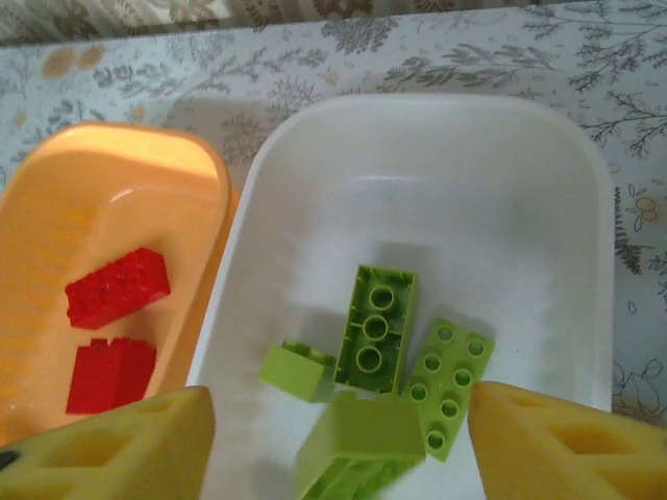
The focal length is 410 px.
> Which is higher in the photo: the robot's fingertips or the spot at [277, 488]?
In the photo, the robot's fingertips appear higher than the spot at [277, 488].
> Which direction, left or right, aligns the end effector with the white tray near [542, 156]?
Right for the white tray near [542, 156].
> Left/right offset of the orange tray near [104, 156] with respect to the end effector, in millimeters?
Should be 157 millimeters left.
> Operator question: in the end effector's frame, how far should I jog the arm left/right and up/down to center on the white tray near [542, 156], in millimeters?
It's 97 millimeters right and 31 millimeters up.
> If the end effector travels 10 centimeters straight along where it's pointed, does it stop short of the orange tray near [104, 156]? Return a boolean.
True
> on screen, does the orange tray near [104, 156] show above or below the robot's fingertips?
In the camera image, the orange tray near [104, 156] is above the robot's fingertips.
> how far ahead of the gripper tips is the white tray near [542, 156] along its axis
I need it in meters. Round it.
Approx. 0.12 meters.
